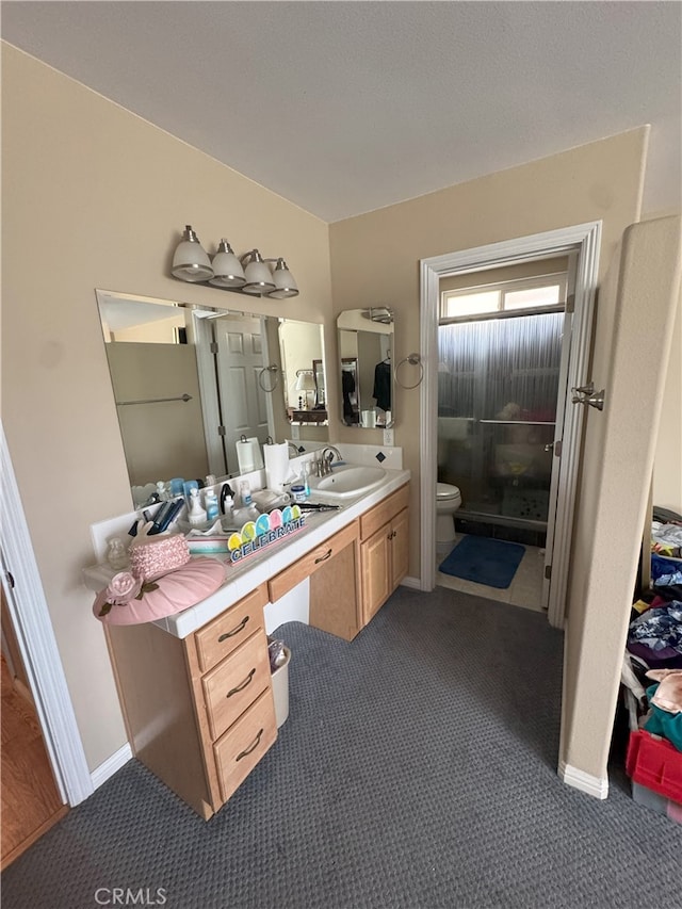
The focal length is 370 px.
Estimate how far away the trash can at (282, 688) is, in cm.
158.7
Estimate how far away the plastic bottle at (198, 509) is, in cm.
158.2
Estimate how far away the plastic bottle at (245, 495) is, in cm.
180.5
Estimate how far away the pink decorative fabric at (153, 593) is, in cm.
106.0
